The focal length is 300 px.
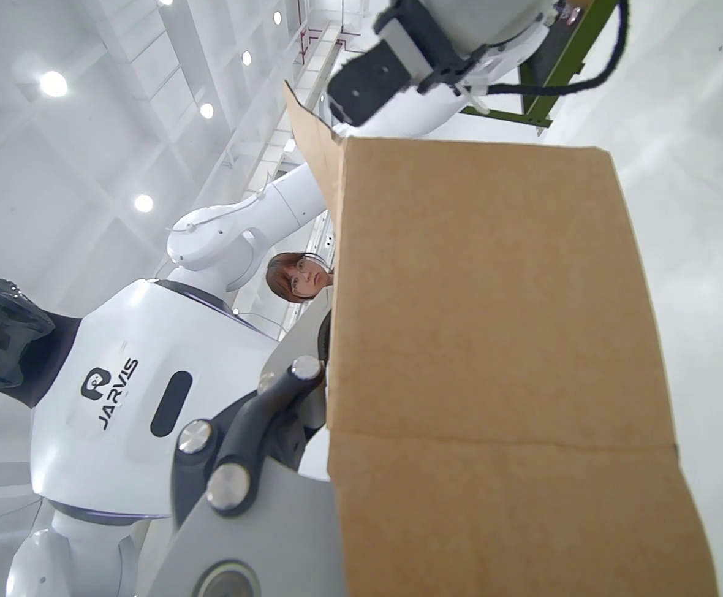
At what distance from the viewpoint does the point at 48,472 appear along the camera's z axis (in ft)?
0.897

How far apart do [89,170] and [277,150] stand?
314.3 centimetres

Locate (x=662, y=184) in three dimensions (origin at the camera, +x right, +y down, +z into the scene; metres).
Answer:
(0.266, -0.099, 0.236)

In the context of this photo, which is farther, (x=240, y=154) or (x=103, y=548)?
(x=240, y=154)

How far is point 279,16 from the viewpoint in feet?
16.238

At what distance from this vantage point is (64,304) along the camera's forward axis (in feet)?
10.863

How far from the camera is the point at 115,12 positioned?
286.4 centimetres

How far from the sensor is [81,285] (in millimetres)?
3454

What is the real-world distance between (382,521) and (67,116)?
5119 millimetres

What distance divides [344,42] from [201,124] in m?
3.594

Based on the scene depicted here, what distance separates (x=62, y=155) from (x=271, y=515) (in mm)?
4991

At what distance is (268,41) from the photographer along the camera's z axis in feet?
16.247

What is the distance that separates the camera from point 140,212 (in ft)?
12.806

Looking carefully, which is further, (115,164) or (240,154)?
(240,154)

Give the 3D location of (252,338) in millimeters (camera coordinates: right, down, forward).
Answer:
(-150, 52, 395)

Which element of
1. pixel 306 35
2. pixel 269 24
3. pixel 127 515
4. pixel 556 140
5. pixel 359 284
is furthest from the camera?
pixel 306 35

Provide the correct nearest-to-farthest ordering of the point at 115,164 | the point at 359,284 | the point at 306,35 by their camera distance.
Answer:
the point at 359,284
the point at 115,164
the point at 306,35

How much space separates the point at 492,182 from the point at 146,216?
17.074ft

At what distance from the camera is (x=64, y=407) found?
27.9cm

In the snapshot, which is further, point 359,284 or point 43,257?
point 43,257

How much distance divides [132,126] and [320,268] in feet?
15.217

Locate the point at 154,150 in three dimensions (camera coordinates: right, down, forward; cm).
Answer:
(-301.1, -215.0, 386.2)

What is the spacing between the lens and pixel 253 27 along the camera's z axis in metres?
4.434
